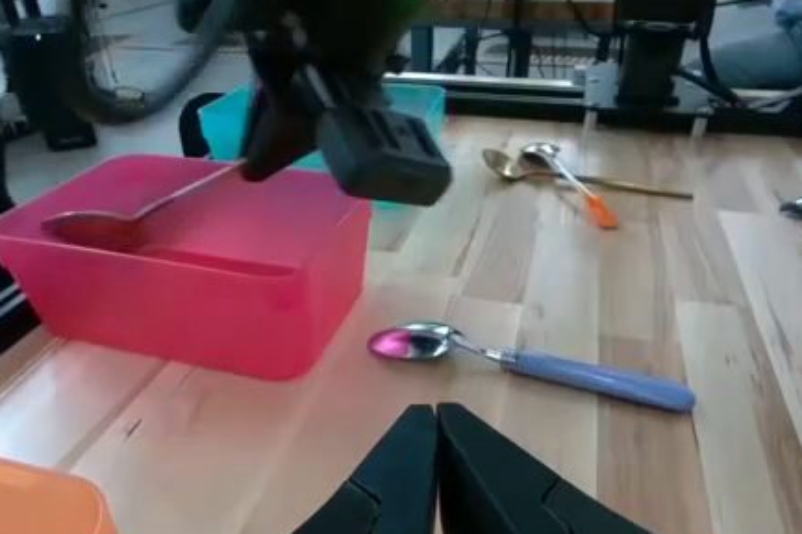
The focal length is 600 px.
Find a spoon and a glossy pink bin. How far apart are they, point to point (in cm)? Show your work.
Spoon: pixel (421, 340), depth ≈ 32.3 cm
Glossy pink bin: pixel (226, 301), depth ≈ 28.3 cm
Gap in the image plane ≈ 9.6 cm
Depth gap = 32.3 - 28.3 = 4.0 cm
Distance = sqrt(gap in the image plane^2 + depth gap^2) = sqrt(9.6^2 + 4.0^2) = 10.4 cm
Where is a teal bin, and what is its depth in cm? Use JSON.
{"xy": [226, 112], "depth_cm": 51.7}
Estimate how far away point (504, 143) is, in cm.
59.8
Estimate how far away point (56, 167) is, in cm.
294.7
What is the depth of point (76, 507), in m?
0.177
